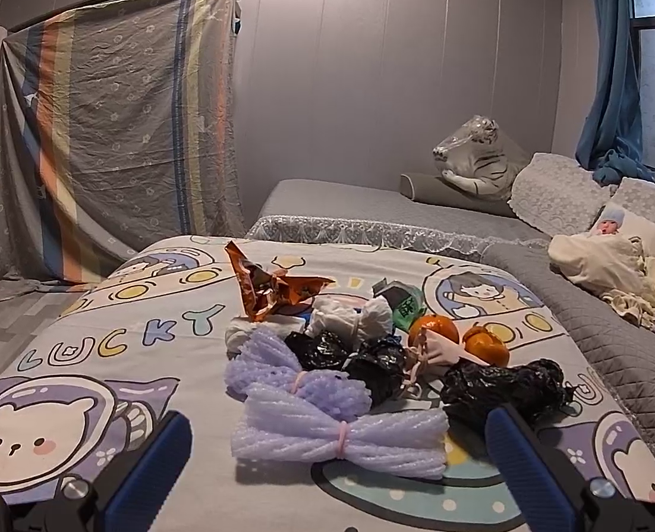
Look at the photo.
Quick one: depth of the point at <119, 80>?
approx. 1.48 m

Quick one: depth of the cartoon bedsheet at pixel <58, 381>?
approx. 0.28 m

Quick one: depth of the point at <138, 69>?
approx. 1.48 m

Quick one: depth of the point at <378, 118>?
approx. 2.18 m

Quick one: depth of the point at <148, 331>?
approx. 0.38 m

